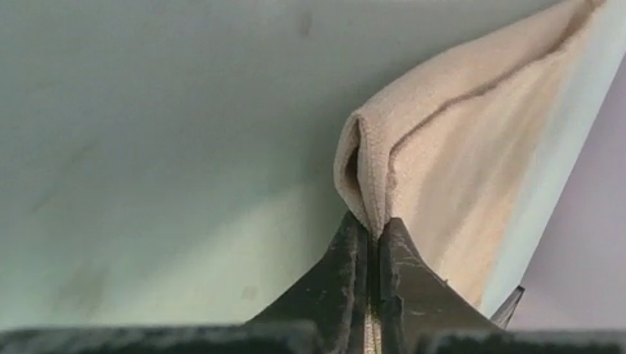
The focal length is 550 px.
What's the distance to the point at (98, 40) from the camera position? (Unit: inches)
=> 3.5in
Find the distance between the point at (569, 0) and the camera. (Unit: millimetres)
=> 260mm
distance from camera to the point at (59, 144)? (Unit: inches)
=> 3.6in
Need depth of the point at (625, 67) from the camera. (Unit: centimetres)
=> 59.3cm
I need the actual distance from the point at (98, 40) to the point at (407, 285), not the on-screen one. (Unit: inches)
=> 2.5in
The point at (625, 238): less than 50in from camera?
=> yes
